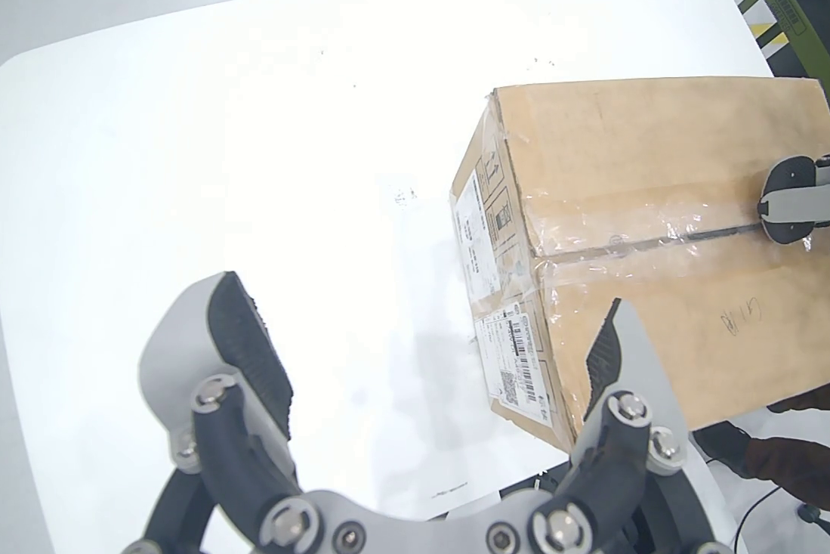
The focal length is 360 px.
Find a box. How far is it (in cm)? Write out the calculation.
Position in the image: (588, 194)
Endpoints: (643, 79), (701, 426)
Size in pixels = √((701 − 643)² + (426 − 79)²) = 352 px
Actual size ≈ 24.4 cm
Depth = focal length × actual size / size in pixels = 360 × 24.4 / 352 = 25.0 cm
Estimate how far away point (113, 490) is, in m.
0.305
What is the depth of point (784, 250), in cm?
25.2
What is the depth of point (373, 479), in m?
0.338
